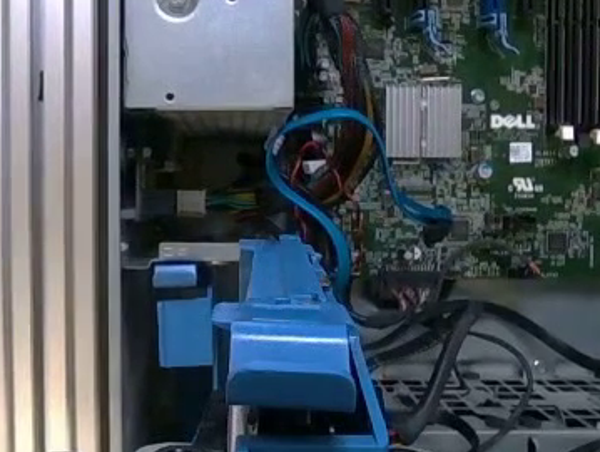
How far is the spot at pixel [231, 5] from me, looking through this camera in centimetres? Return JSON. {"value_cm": 23.9}
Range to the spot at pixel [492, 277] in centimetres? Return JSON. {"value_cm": 40.8}
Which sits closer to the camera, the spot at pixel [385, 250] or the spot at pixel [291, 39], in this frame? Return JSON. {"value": "spot at pixel [291, 39]"}
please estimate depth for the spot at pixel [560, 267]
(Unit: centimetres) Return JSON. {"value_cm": 41.4}
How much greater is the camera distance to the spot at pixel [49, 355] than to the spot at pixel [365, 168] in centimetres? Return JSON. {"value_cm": 5.6}
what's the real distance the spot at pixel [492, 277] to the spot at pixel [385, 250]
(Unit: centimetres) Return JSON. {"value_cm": 6.6}
